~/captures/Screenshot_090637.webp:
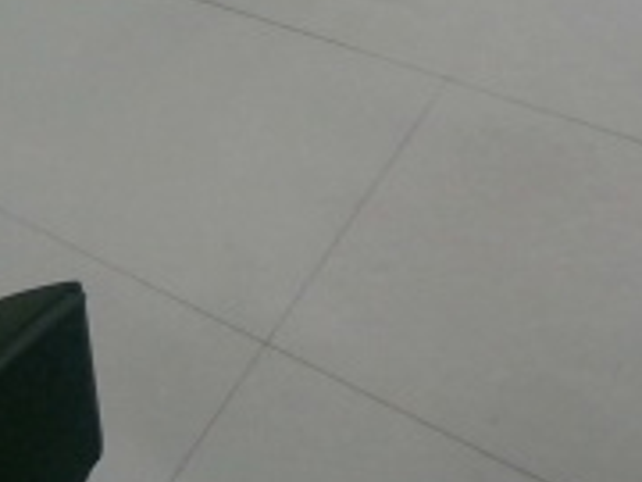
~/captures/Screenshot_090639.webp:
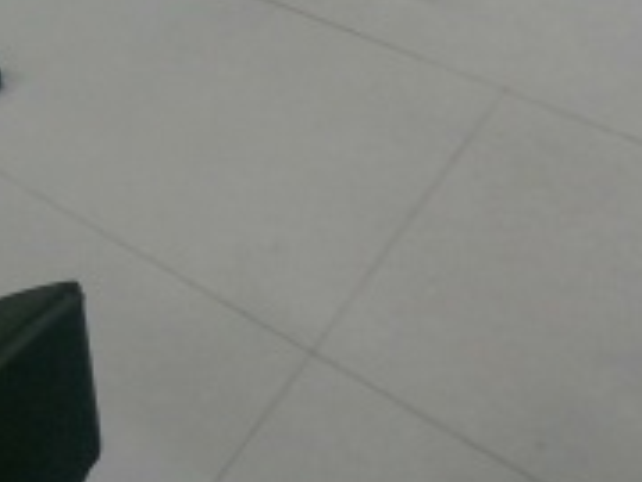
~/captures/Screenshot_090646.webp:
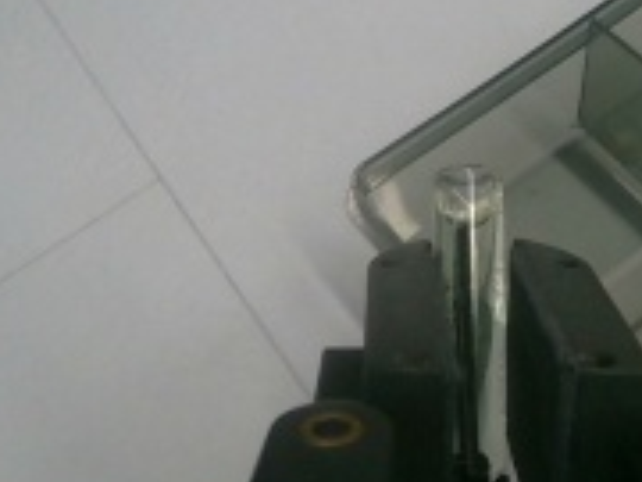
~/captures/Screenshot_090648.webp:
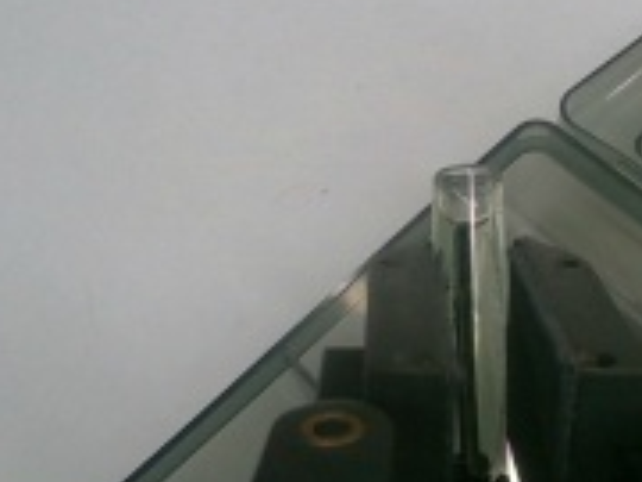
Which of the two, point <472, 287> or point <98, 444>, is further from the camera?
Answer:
point <98, 444>
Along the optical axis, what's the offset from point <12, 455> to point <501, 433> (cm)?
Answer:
-8.7
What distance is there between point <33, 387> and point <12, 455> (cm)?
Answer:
1.5
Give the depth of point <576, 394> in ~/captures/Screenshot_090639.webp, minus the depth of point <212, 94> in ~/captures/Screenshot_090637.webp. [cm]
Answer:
-7.0
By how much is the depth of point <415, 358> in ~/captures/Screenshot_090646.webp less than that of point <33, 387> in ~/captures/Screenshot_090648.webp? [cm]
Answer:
10.5
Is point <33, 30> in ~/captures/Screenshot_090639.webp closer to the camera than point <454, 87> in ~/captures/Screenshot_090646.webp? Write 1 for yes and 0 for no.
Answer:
0
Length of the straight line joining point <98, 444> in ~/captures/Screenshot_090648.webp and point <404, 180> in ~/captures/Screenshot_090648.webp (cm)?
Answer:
9.3
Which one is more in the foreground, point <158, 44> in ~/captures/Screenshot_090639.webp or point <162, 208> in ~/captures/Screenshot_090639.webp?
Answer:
point <162, 208> in ~/captures/Screenshot_090639.webp
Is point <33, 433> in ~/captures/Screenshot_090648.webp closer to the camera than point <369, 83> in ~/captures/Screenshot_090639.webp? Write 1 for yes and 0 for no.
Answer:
1
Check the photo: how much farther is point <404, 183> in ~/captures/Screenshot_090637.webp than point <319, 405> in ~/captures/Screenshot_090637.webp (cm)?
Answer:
2.9
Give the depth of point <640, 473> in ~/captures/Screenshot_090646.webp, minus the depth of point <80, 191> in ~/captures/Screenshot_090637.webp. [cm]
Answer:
-15.7
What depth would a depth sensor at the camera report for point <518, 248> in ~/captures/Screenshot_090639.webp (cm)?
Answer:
18.8
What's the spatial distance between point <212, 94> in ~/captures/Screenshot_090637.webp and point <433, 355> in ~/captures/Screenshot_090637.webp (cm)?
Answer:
10.8
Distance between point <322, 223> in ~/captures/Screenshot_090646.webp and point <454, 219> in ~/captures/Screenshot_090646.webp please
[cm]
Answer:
11.1
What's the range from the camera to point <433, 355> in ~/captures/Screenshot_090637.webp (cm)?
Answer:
17.7
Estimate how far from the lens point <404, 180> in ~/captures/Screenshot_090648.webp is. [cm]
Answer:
19.1
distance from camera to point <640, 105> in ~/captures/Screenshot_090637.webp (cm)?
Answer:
20.5
